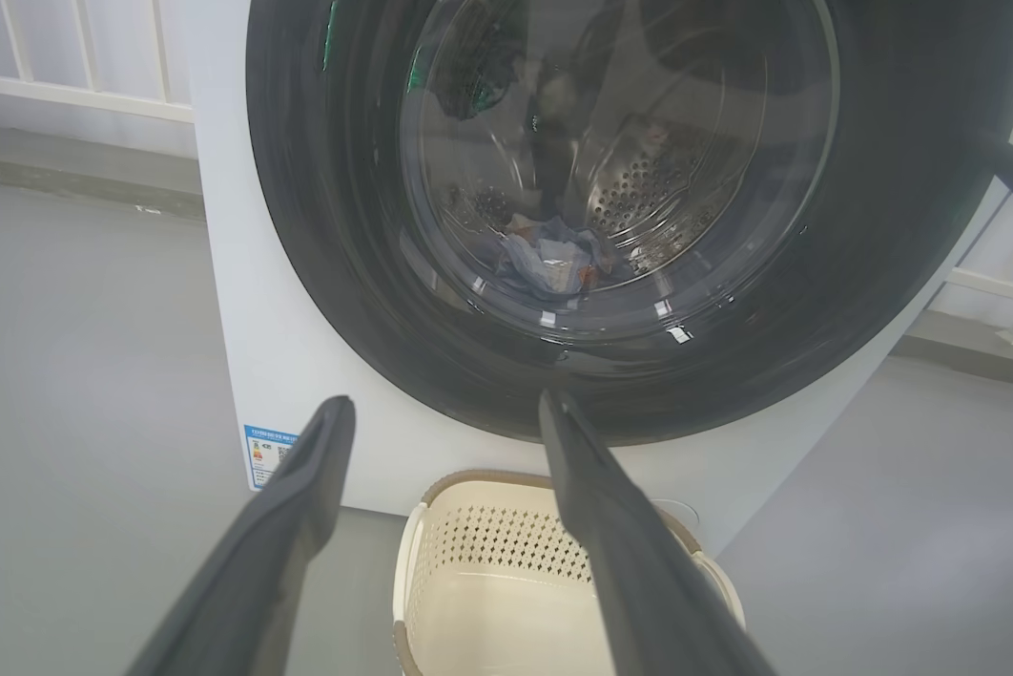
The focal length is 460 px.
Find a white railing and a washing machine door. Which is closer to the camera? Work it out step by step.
White railing: at (22, 65), depth ~ 99.9 cm
Washing machine door: at (309, 179), depth ~ 32.2 cm
Comparison: 32.2 < 99.9
Closer to the camera: washing machine door
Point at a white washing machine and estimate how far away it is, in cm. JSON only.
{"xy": [231, 274], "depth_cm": 40.2}
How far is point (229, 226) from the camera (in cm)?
37.8
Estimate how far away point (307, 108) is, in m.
0.29
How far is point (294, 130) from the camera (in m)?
0.30
